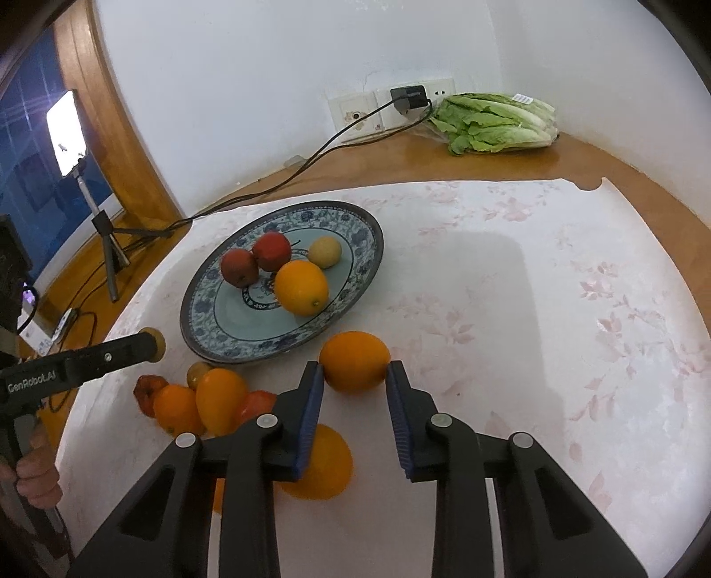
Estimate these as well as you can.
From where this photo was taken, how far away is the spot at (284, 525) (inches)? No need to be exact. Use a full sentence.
Looking through the camera, the spot at (284, 525) is about 4 in away.
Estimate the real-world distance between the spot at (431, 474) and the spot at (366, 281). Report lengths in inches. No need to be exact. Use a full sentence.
Measured point to point, the spot at (431, 474) and the spot at (366, 281) are 5 in apart.
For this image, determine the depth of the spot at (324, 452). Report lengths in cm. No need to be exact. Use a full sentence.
The spot at (324, 452) lies at roughly 10 cm from the camera.
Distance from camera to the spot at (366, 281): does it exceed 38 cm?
No.
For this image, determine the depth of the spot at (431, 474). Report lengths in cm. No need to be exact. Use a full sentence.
From where the picture was taken, the spot at (431, 474) is about 6 cm away.
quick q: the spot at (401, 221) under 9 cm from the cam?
No.
